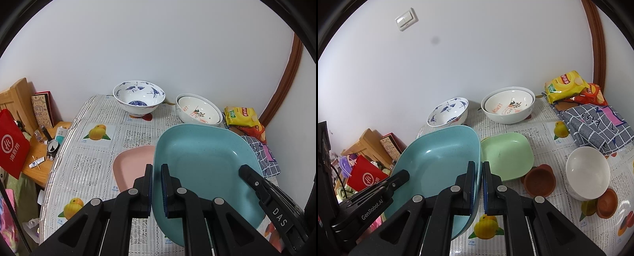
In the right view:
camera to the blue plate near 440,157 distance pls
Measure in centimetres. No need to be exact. 17
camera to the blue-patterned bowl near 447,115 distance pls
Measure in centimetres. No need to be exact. 53
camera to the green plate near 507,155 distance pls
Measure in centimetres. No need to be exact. 33
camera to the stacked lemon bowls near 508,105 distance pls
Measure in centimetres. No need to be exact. 47
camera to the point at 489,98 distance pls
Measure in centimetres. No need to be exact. 47
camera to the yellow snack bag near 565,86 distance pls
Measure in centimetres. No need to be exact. 34
